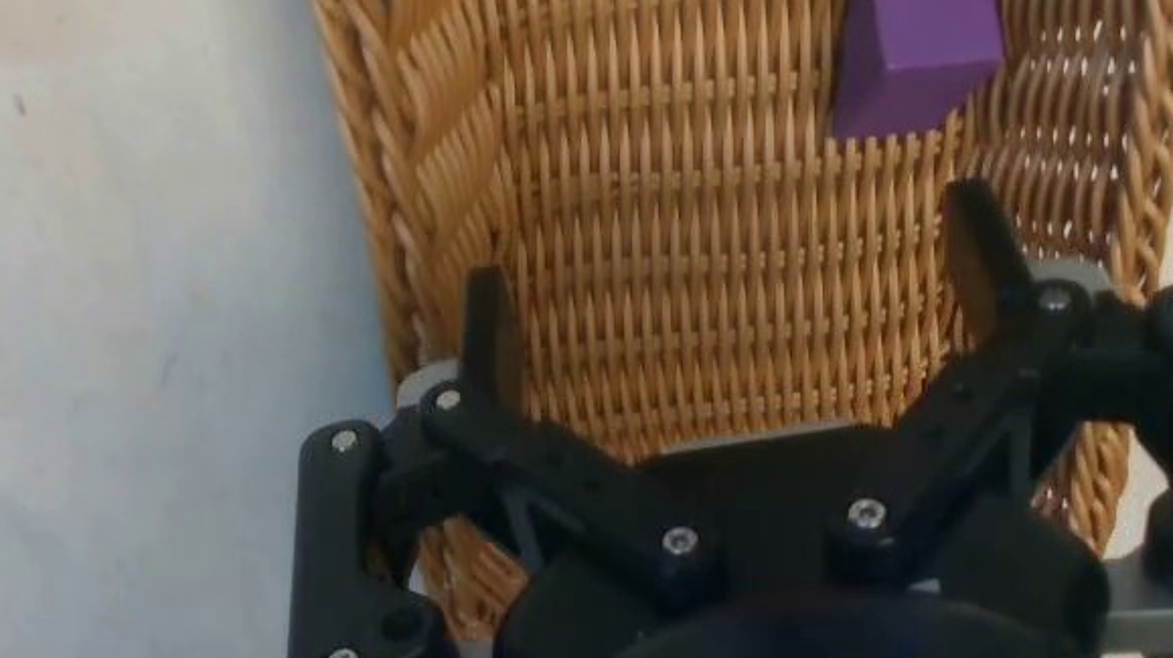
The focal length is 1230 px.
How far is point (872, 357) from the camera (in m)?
0.374
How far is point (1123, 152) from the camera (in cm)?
29.5
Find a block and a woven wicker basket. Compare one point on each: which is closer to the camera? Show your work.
Block: pixel (920, 43), depth: about 29.6 cm
Woven wicker basket: pixel (588, 110), depth: about 32.6 cm
Comparison: 29.6 < 32.6
Answer: block
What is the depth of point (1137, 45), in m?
0.282
